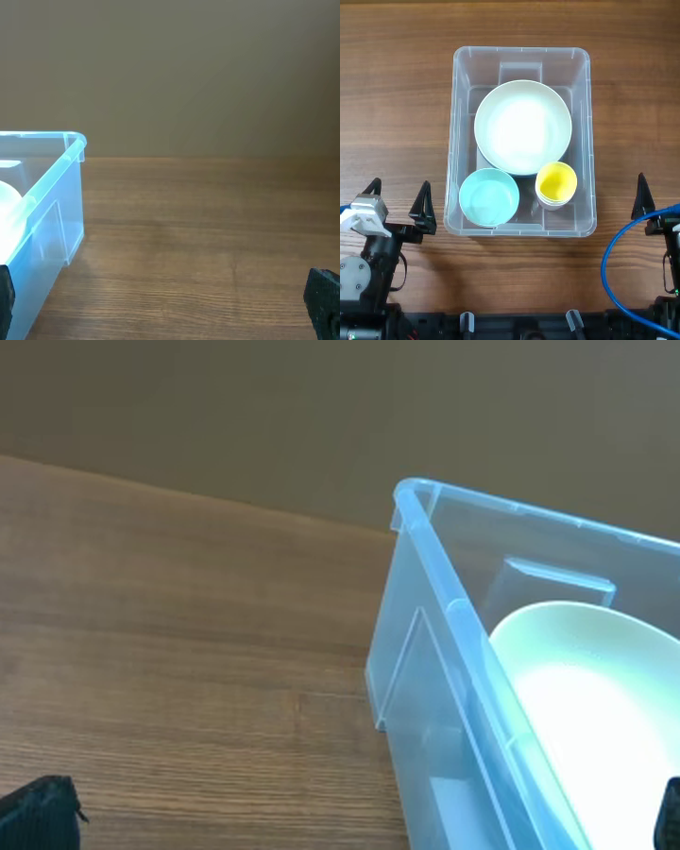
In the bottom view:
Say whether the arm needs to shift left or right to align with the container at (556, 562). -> Right.
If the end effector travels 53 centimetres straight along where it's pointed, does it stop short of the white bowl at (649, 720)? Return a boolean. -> False
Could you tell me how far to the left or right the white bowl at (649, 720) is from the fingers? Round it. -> 0.18 metres right to line up with the white bowl at (649, 720).
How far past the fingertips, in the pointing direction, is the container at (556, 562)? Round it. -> Still 0.32 metres.
